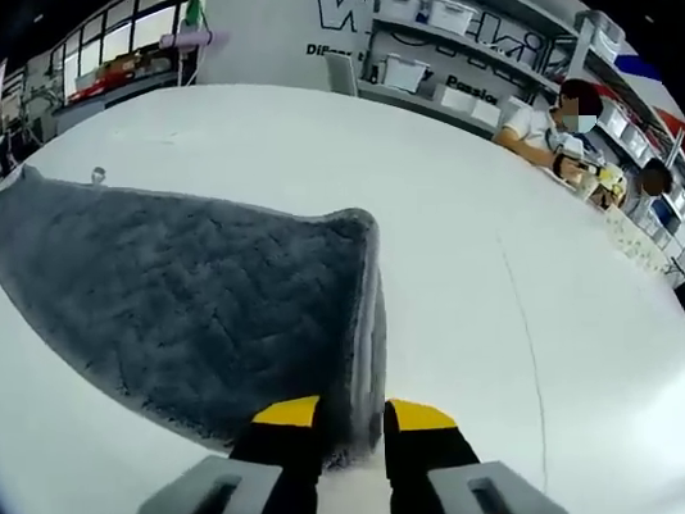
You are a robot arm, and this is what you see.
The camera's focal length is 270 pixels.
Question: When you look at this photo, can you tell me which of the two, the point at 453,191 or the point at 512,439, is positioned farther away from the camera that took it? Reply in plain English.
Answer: Out of the point at 453,191 and the point at 512,439, the one further from the camera is the point at 453,191.

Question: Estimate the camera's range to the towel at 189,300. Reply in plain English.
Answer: Looking through the camera, the towel at 189,300 is about 13.4 centimeters away.

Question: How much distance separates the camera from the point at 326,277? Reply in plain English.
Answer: The estimated depth of the point at 326,277 from the camera is 15.7 centimeters.

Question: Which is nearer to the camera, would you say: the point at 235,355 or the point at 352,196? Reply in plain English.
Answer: In the depth comparison of the point at 235,355 and the point at 352,196, the closer one is the point at 235,355.

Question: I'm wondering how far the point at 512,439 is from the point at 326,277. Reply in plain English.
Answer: The vector from the point at 326,277 to the point at 512,439 has a length of 15.4 centimeters.

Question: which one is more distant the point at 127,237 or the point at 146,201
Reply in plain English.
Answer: Of the two, the point at 127,237 and the point at 146,201, the farther is the point at 146,201.

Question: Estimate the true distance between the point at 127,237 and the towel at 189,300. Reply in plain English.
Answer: The straight-line distance between the point at 127,237 and the towel at 189,300 is 8.4 centimeters.

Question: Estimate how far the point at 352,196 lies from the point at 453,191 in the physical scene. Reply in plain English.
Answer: Between the point at 453,191 and the point at 352,196, the distance is 15.1 centimeters.

